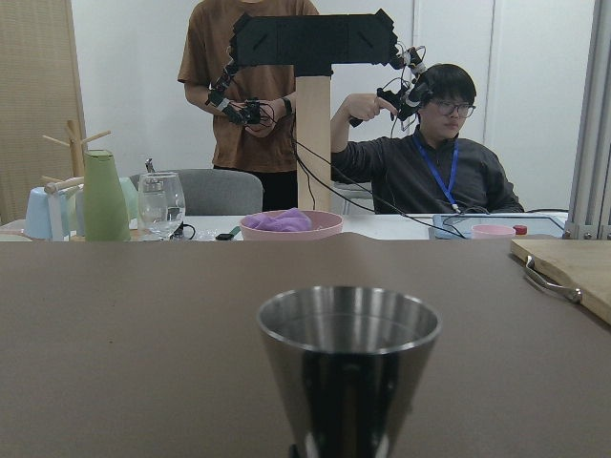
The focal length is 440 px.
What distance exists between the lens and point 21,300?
1.491 ft

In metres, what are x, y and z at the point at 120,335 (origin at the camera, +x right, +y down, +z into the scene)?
(-0.157, 0.088, 0.377)

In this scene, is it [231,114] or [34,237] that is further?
[231,114]

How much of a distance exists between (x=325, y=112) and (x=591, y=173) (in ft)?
2.392

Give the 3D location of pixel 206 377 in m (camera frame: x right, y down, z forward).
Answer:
(-0.070, 0.103, 0.313)

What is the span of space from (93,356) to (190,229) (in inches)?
30.77

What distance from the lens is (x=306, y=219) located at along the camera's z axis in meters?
0.808

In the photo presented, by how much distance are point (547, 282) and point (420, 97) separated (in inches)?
35.33

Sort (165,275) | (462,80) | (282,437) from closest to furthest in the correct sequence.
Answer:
(282,437)
(165,275)
(462,80)

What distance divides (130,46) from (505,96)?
6.662ft

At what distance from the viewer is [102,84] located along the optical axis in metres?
2.400

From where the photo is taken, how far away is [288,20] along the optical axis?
114.0 cm

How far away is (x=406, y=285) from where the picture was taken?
47.9cm

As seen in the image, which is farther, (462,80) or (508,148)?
(508,148)

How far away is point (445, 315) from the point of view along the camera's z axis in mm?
406

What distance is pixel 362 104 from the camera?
52.49 inches

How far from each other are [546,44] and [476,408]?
2621 mm

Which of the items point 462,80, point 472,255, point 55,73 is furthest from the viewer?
point 55,73

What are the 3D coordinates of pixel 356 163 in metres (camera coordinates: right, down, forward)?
(0.171, -0.231, 1.506)

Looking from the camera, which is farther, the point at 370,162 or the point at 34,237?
the point at 370,162

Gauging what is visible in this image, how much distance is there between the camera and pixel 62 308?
1.416 ft

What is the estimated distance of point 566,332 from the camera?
1.214ft

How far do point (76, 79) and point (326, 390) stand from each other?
218.4cm
